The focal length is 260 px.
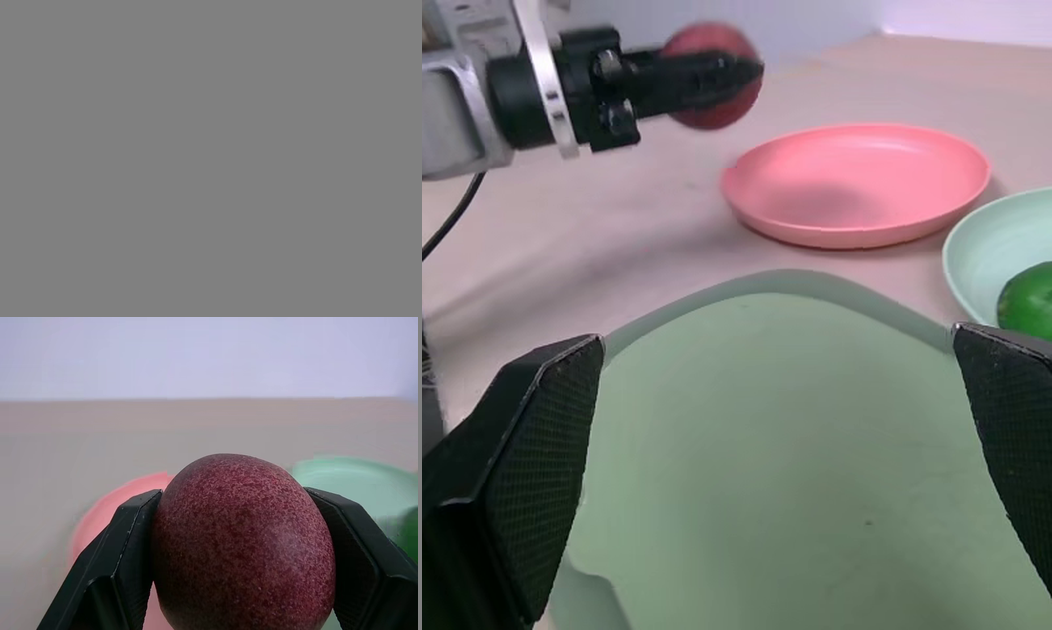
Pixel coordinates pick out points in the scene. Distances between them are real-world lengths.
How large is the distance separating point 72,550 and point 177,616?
166 millimetres

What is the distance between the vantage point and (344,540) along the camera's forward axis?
0.227 feet

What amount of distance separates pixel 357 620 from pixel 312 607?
0.038 ft

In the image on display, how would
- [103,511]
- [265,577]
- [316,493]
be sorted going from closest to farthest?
[265,577]
[316,493]
[103,511]

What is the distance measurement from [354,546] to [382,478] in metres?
0.340

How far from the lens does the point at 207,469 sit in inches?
3.09

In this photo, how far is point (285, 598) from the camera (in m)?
0.060

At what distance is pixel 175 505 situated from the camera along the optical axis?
74 millimetres

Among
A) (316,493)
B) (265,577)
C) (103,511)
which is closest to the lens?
(265,577)

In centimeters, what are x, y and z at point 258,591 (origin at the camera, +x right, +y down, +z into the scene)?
(1.2, 2.7, 5.9)

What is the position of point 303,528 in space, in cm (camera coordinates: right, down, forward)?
(2.5, 1.4, 6.8)

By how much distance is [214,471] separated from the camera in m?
0.077

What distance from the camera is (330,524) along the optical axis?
7.7 centimetres

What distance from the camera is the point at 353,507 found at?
0.076 metres

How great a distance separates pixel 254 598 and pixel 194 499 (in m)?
0.029

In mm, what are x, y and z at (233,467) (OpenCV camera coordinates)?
(7, -2, 78)

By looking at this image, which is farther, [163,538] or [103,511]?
[103,511]

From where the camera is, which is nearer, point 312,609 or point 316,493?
point 312,609

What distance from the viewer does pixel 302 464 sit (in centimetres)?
34.6

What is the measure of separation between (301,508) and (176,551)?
0.036 meters

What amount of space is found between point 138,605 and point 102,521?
191 millimetres

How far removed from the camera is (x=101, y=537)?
0.225ft

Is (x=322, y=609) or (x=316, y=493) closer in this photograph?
(x=322, y=609)
